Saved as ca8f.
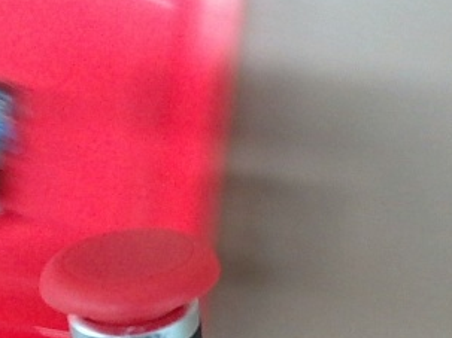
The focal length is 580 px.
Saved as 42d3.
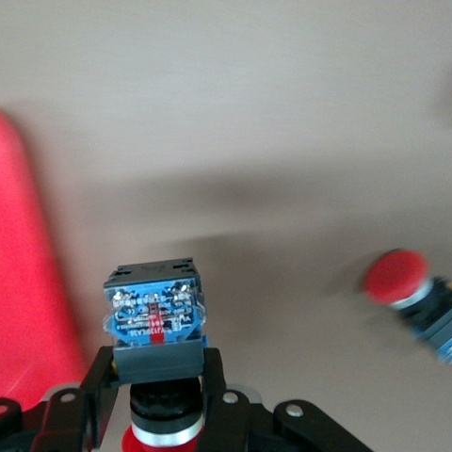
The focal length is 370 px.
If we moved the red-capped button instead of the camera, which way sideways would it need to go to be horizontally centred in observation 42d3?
left
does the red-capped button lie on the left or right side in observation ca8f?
left
